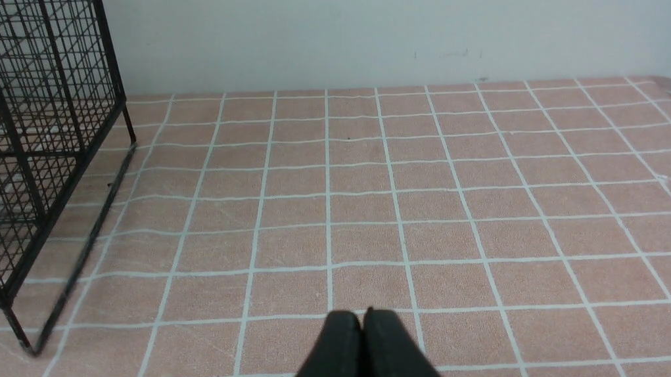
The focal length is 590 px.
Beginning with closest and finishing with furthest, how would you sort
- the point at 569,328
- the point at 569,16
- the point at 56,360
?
the point at 569,328 → the point at 56,360 → the point at 569,16

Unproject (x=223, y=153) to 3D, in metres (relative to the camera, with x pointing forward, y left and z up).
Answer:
(0.579, 0.109, 0.034)

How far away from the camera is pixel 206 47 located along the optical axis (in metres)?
0.68

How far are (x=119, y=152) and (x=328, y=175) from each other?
206 millimetres

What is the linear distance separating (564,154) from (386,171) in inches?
6.81

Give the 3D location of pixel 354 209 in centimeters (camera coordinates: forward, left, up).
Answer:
(50.4, -1.6, -1.8)

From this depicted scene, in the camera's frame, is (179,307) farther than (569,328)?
Yes

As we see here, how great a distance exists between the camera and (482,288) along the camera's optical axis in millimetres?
426

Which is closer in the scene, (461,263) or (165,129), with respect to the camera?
(461,263)

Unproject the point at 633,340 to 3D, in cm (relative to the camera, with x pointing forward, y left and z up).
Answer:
(38.6, -19.2, -9.8)

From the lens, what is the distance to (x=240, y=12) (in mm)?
652

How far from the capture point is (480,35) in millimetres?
680

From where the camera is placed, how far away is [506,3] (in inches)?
25.91

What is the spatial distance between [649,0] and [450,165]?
0.32m

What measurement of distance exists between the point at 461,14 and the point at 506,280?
0.35 metres

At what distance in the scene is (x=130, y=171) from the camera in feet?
1.81

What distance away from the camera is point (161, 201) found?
51.4 cm

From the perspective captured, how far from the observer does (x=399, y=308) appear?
1.344 feet

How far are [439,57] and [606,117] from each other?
0.19 metres

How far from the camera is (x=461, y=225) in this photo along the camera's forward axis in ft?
1.59

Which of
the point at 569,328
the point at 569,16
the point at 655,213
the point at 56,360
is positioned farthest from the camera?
the point at 569,16

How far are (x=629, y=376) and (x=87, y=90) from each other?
2.060 ft
